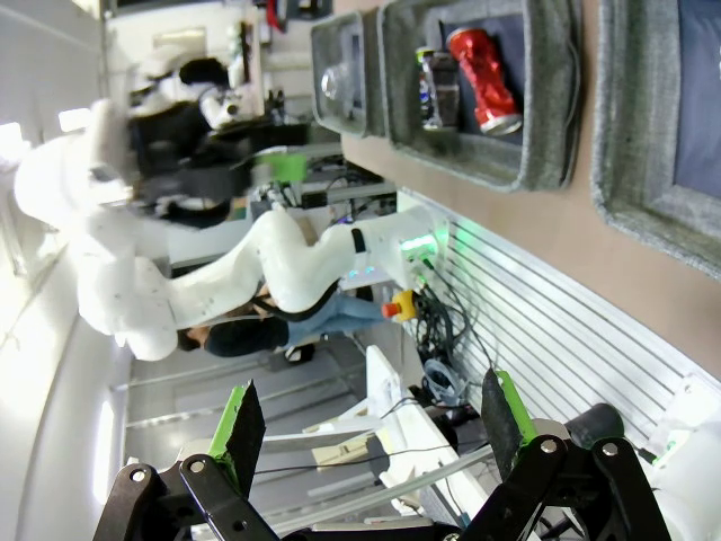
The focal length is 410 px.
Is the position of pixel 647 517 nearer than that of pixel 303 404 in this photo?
Yes

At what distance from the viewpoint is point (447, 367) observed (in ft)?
3.133

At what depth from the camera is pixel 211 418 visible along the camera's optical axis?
3.665 metres

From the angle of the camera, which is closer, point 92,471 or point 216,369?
point 92,471

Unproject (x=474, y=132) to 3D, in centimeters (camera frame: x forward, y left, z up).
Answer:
(50.2, -15.1, 19.2)

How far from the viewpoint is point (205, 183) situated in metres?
0.329

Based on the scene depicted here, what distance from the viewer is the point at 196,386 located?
13.116 feet

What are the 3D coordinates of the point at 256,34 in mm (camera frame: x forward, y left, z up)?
(1846, 538, 1281)

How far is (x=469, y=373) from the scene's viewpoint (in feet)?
3.004

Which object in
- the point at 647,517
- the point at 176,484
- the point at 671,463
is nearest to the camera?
the point at 647,517

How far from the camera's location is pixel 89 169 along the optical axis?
0.316 m

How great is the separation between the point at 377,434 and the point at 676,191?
3.598 feet

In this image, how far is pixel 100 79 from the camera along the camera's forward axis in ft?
13.835

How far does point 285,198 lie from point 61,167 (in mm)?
2135

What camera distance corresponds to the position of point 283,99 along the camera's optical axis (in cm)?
210.3

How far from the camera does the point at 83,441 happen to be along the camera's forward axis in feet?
7.837

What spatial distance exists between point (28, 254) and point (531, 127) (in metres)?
3.128

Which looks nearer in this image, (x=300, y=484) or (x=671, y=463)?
(x=671, y=463)

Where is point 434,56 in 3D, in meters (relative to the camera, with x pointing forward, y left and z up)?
(0.476, -0.097, 0.289)

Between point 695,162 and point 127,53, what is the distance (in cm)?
613.9

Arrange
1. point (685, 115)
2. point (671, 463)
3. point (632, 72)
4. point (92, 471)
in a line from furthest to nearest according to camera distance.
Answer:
point (92, 471), point (671, 463), point (632, 72), point (685, 115)

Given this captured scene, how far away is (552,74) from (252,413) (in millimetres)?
360

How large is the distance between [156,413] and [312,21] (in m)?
3.794
